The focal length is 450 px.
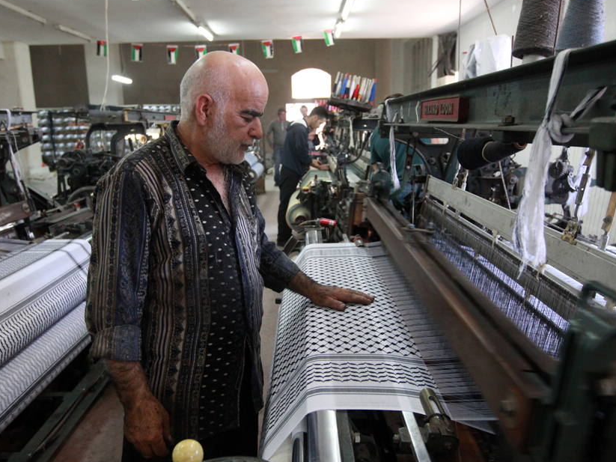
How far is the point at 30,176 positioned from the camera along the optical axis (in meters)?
12.1

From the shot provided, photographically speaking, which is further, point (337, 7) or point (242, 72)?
point (337, 7)

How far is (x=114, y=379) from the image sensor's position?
129 centimetres

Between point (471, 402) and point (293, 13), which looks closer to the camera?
point (471, 402)

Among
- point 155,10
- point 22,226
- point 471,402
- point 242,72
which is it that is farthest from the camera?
point 155,10

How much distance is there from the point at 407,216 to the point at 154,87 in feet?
48.0

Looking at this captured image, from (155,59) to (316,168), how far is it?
11461 mm

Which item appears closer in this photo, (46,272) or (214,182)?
(214,182)

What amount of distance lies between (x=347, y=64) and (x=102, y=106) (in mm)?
12175

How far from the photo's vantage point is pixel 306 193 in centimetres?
433

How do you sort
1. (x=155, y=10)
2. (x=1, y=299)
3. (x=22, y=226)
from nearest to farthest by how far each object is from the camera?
(x=1, y=299) < (x=22, y=226) < (x=155, y=10)

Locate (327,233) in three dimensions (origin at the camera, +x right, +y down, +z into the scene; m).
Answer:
(0.16, 0.02, 3.72)

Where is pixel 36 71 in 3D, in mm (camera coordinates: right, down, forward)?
(-8786, -5142, 14448)

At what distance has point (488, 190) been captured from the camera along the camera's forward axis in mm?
4092

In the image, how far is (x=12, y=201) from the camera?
376 cm

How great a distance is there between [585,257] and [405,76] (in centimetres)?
1457

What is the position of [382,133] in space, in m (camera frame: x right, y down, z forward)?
(0.46, -0.60, 2.81)

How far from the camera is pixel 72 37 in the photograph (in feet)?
38.3

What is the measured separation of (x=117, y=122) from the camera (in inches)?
229

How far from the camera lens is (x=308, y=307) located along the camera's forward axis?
1788mm

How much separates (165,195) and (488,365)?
100 cm

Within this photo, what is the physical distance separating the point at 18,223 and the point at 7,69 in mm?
10791

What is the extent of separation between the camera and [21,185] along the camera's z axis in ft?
12.2
